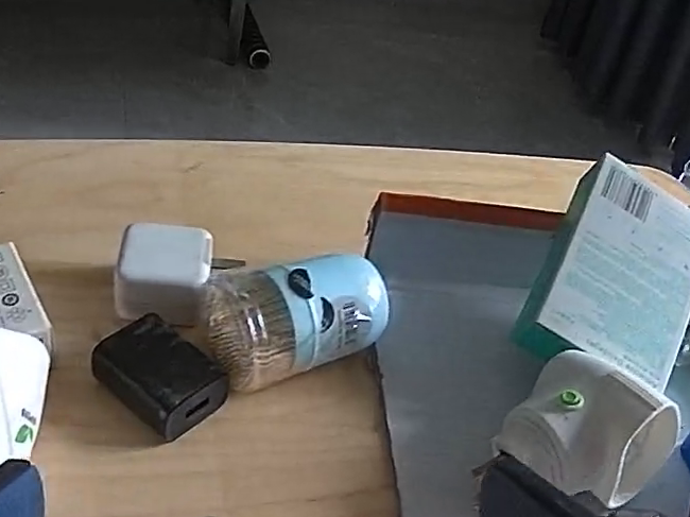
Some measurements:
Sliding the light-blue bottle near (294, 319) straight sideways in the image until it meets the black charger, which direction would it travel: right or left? Left
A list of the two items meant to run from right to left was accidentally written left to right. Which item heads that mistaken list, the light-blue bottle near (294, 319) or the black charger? The black charger
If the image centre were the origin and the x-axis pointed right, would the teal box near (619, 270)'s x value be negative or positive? Positive
